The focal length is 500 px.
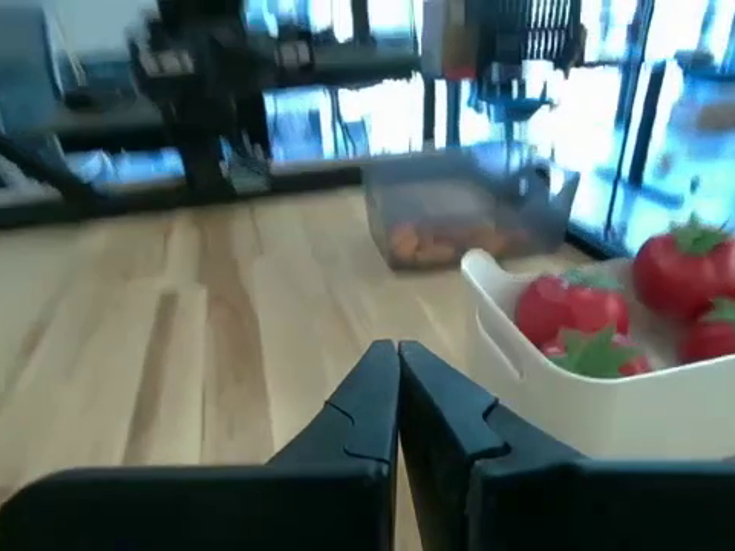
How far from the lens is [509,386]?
10.96 inches

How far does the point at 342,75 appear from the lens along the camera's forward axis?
100.7 centimetres

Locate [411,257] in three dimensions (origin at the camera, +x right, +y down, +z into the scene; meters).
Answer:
(0.041, -0.017, 0.468)

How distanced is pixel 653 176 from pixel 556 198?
11.383 ft

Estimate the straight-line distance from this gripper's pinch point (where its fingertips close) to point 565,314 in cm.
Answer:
21.6

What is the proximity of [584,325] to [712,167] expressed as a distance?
401.4 centimetres

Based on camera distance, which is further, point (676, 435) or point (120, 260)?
point (120, 260)

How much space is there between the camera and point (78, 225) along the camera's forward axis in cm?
61.8

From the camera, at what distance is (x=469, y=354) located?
0.34 metres

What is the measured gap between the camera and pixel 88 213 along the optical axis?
628 mm

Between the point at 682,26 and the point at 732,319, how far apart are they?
4587mm

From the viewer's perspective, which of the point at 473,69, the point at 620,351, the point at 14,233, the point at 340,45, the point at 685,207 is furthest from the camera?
the point at 685,207

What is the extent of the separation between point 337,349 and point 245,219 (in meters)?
0.30

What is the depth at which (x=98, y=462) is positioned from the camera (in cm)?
28.5

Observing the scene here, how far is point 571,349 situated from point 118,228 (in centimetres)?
54.5

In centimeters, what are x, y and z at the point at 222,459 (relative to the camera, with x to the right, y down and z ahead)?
(-8.4, 10.7, 28.5)

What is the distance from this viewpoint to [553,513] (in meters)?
0.04

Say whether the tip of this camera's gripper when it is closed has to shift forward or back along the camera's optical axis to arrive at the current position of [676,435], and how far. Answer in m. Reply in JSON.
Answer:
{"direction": "forward", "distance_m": 0.137}

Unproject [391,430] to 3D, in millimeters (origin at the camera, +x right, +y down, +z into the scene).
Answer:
(3, 21, 66)

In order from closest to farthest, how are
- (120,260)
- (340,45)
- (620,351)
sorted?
(620,351)
(120,260)
(340,45)

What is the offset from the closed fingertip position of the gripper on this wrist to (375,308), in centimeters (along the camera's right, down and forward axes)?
(-0.1, 0.9, 31.3)

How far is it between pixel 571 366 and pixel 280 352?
208 millimetres

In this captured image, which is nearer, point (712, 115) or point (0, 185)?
point (0, 185)

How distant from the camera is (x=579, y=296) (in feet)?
0.98

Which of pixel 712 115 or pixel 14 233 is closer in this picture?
pixel 14 233

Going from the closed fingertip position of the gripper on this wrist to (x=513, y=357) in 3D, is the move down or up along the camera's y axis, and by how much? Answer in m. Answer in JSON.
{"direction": "down", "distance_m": 0.025}

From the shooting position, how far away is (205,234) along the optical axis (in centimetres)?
57.8
